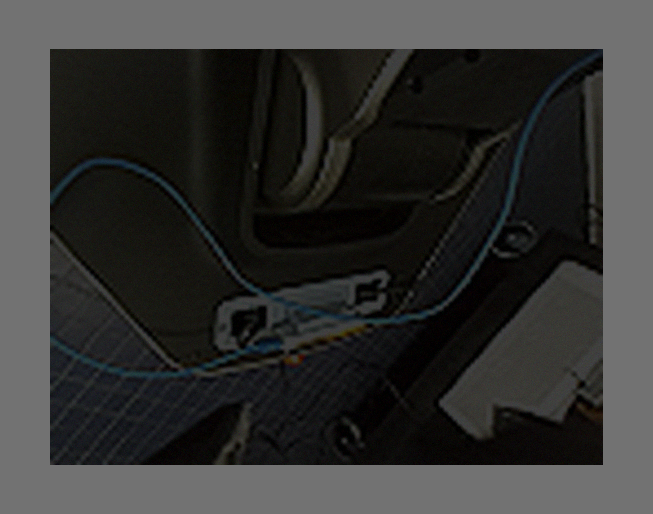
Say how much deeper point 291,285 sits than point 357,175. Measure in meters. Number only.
0.124
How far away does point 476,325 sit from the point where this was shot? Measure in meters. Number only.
1.188
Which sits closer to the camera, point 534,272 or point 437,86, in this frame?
point 437,86
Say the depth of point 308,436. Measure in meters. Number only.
1.232
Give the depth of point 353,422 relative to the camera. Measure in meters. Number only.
1.283
